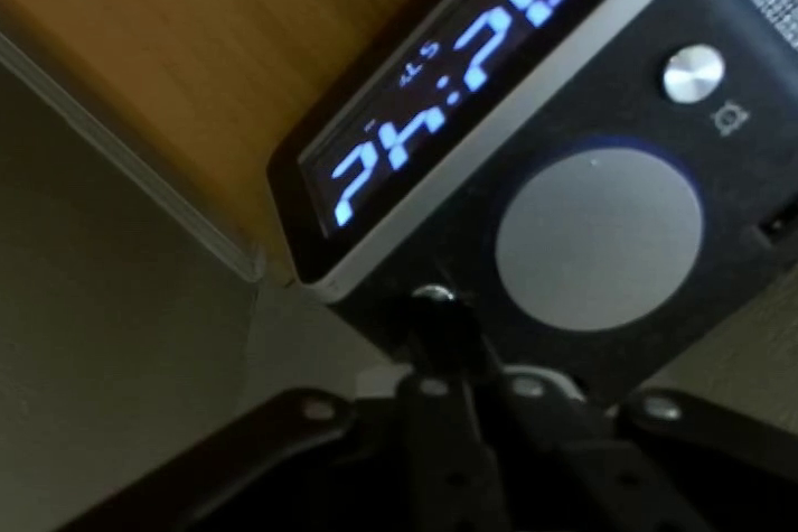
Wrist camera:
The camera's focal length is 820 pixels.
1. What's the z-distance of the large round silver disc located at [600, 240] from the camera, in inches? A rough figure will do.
6 inches
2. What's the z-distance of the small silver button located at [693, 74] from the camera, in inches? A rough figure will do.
6 inches
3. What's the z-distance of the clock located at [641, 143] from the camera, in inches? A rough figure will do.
6 inches
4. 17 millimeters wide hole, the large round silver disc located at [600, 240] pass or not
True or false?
False
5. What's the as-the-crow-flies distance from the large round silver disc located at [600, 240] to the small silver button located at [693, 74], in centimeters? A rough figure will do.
3 centimeters
